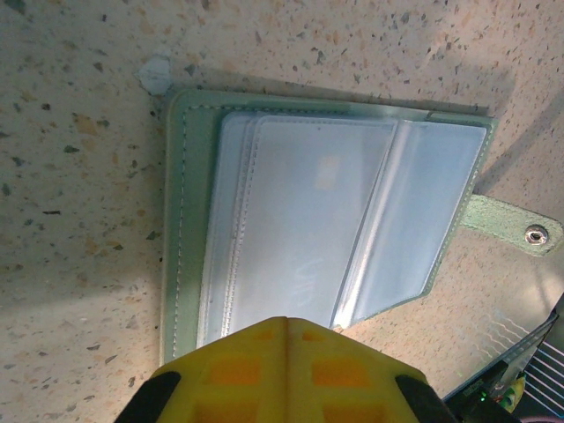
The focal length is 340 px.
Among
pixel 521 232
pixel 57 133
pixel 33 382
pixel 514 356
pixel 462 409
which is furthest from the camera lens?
pixel 514 356

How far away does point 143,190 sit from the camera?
0.086 m

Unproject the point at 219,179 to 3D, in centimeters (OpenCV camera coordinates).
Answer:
(-1.6, -0.8, 8.6)

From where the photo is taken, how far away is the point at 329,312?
14.4 cm

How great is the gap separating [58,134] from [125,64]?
2.0 cm

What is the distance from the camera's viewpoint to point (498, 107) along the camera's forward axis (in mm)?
169

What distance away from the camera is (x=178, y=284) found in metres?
0.097

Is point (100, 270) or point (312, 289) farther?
point (312, 289)

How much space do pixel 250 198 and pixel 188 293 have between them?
3.4 centimetres

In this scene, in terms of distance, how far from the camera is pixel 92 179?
0.257ft

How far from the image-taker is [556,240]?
169mm

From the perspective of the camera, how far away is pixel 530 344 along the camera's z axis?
1.848ft

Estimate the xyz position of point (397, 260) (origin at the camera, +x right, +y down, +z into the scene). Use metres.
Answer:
(0.055, 0.023, 0.161)

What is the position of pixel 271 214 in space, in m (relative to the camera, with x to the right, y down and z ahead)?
(-0.003, 0.001, 0.101)

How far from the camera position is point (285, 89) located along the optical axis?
0.319 feet

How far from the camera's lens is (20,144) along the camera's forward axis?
0.068m

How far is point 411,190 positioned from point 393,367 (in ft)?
0.303

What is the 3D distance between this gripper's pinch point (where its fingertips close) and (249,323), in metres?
0.027

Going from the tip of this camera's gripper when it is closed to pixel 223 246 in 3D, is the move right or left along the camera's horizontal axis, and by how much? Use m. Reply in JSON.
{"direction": "left", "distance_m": 0.018}

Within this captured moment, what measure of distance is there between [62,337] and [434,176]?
5.69 inches

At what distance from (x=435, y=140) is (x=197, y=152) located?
0.098 m

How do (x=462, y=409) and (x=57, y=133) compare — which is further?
(x=462, y=409)

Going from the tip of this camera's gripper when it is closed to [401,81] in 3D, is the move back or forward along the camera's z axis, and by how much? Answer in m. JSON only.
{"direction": "forward", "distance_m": 0.029}

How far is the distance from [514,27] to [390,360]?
6.19 inches

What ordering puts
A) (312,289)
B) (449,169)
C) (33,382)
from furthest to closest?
(449,169) → (312,289) → (33,382)

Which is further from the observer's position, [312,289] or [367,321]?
[367,321]

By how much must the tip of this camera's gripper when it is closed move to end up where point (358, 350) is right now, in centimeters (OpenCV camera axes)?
(1.5, -0.5, -2.1)
